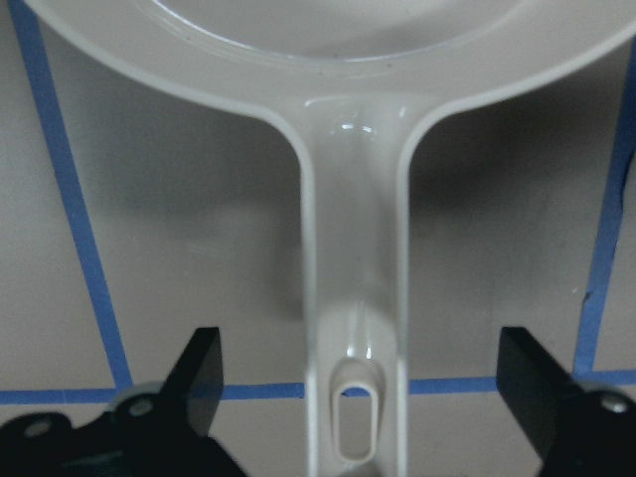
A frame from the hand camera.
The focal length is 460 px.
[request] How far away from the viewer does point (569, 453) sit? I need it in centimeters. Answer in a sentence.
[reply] The depth of point (569, 453) is 8.7 cm.
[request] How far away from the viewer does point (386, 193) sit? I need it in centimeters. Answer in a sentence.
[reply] The depth of point (386, 193) is 16.4 cm.
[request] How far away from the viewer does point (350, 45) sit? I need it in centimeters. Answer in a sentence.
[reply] The depth of point (350, 45) is 18.0 cm.
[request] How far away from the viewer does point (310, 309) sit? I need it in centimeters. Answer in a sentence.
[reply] The depth of point (310, 309) is 16.1 cm.
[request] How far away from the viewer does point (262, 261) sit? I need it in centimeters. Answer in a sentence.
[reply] The depth of point (262, 261) is 21.3 cm.
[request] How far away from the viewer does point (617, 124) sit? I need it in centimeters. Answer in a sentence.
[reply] The depth of point (617, 124) is 19.0 cm.
